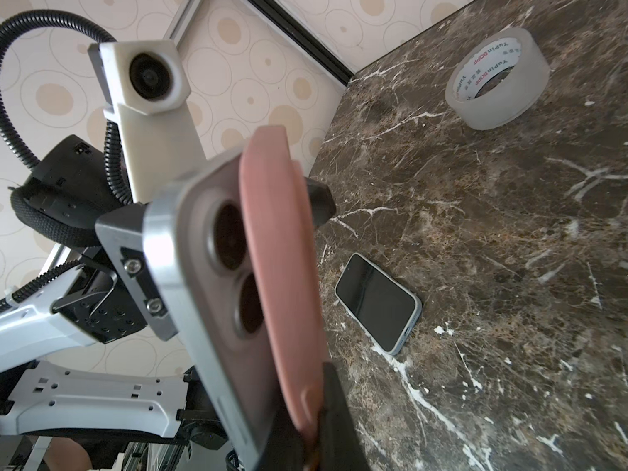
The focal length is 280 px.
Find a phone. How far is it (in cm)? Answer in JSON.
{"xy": [385, 307], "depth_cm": 35.6}
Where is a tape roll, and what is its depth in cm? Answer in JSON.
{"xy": [507, 50], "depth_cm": 33.6}
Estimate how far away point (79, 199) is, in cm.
19.5
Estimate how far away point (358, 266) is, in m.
0.43
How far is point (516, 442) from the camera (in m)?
0.21
